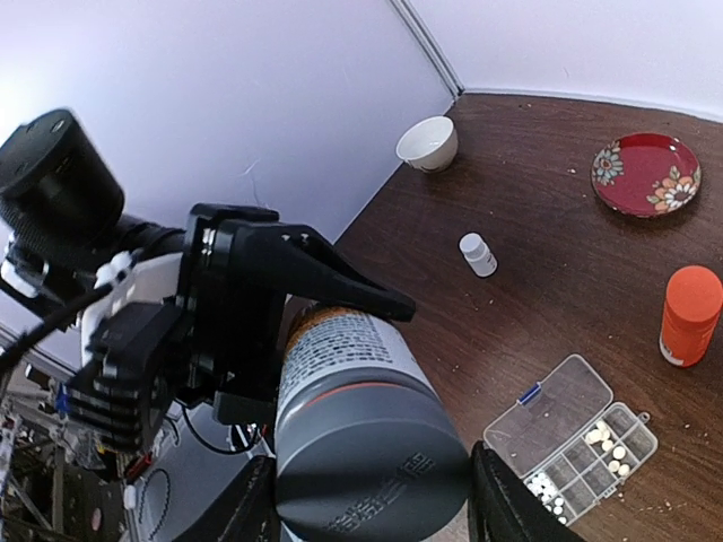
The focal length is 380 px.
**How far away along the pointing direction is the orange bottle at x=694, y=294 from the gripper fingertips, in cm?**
13.7 centimetres

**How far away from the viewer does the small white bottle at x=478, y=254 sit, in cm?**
46.5 centimetres

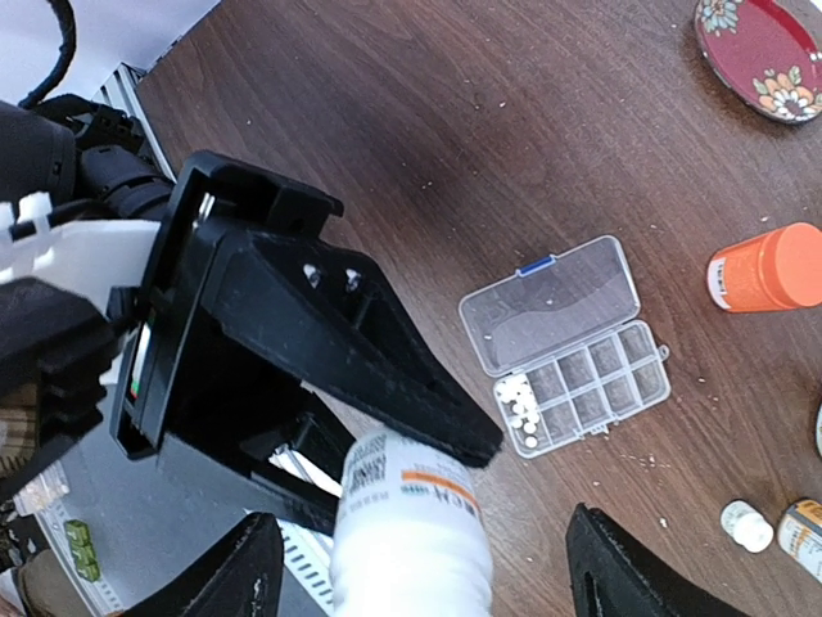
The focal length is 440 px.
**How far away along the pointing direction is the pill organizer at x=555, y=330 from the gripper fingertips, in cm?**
22.5 centimetres

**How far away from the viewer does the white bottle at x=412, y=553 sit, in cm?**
6.6 centimetres

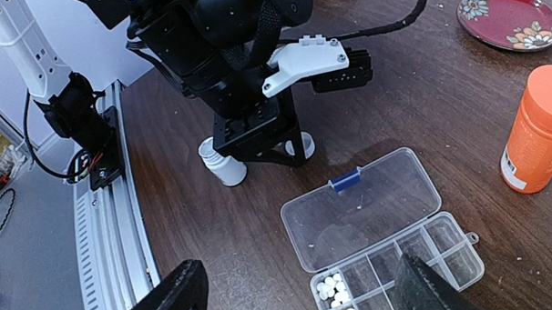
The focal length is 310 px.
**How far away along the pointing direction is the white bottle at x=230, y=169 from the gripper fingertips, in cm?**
20.0 centimetres

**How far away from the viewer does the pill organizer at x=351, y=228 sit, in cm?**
25.8 centimetres

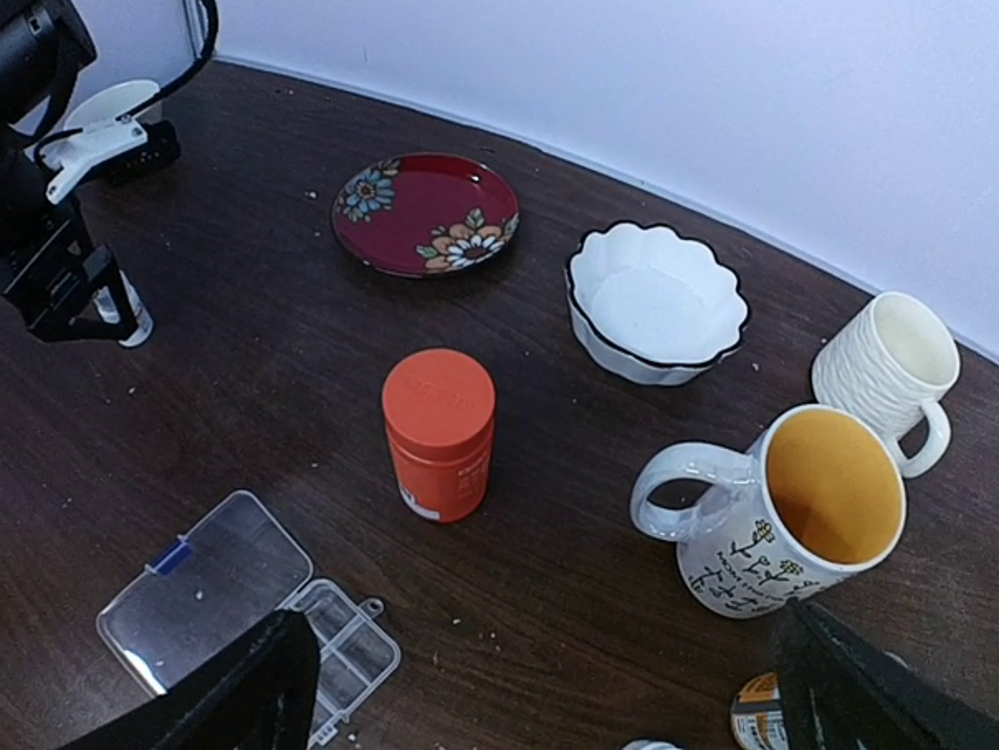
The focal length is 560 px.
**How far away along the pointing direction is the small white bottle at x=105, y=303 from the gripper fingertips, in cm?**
20.8 centimetres

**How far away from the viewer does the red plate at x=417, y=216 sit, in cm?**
45.9 centimetres

